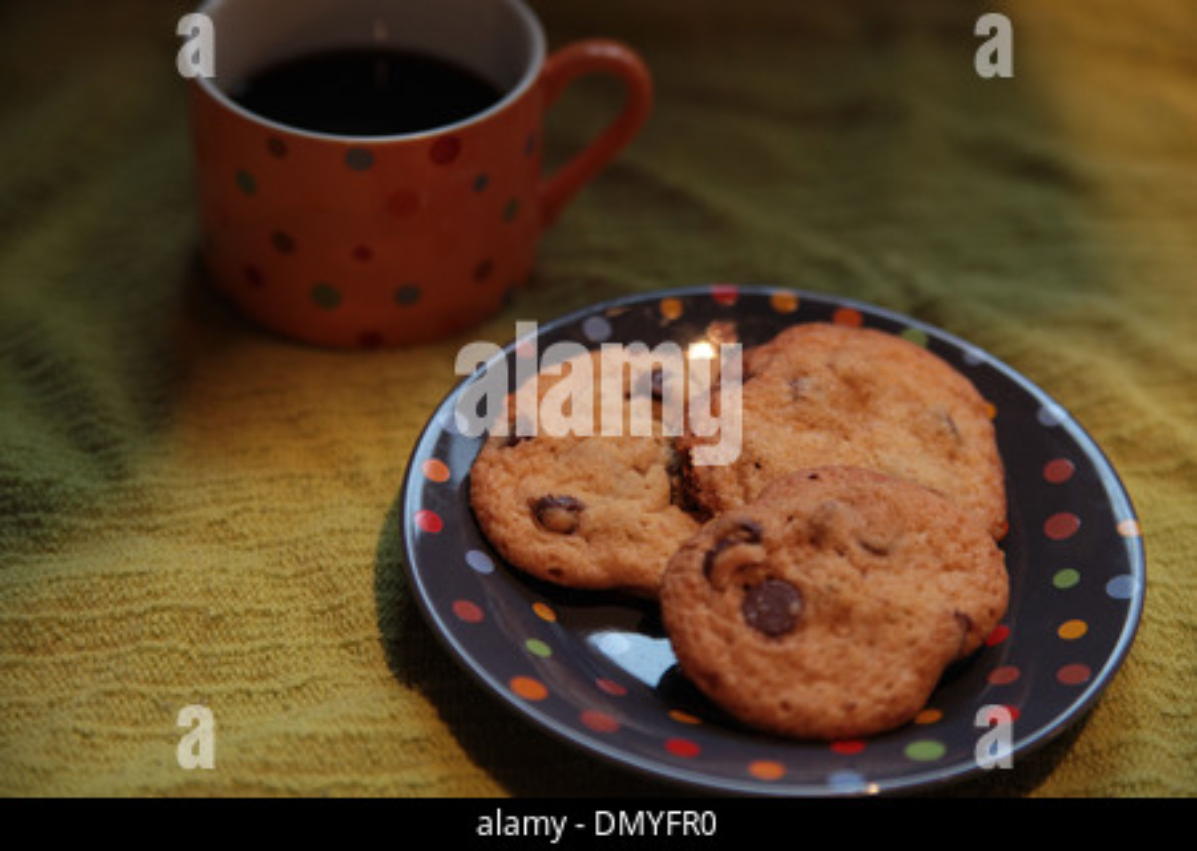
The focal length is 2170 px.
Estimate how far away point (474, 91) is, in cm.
58.5
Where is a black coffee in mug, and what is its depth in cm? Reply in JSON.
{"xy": [365, 91], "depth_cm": 57.9}
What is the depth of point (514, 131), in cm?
56.4
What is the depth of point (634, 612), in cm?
49.5
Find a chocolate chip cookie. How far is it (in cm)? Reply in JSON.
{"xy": [831, 602], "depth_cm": 46.8}
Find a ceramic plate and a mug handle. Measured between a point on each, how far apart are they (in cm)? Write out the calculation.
Ceramic plate: at (637, 663), depth ≈ 48.5 cm
Mug handle: at (615, 128), depth ≈ 59.9 cm
Gap across the image ≈ 13.5 cm
Depth gap = 59.9 - 48.5 = 11.4 cm
Distance = √(gap across the image² + depth gap²) = √(13.5² + 11.4²) = 17.7 cm
